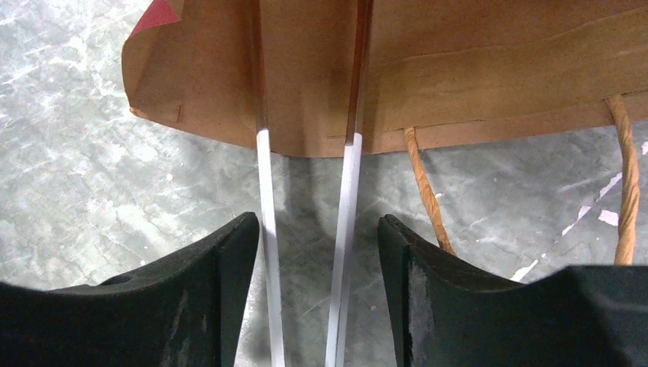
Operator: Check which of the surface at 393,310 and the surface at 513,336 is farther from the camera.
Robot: the surface at 393,310
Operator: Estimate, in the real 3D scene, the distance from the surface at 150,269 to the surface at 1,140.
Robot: 181 mm
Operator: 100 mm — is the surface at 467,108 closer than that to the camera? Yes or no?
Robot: no
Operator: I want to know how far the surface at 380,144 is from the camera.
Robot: 156 mm
